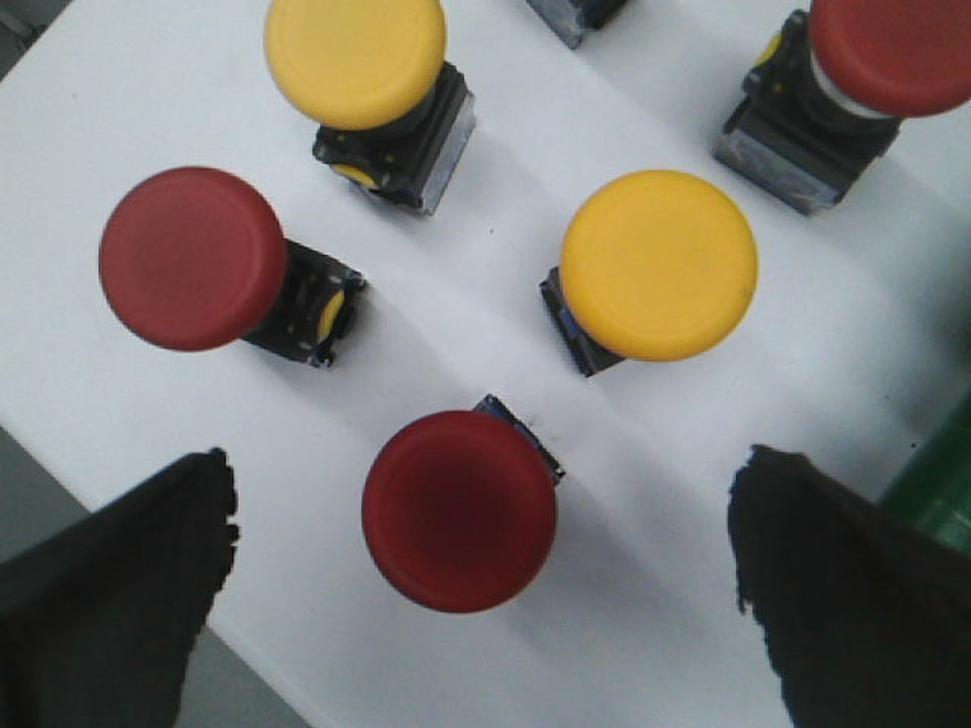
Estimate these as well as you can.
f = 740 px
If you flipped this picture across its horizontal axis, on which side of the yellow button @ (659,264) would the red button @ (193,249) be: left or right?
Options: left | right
left
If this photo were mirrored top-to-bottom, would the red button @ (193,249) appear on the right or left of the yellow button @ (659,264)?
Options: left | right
left
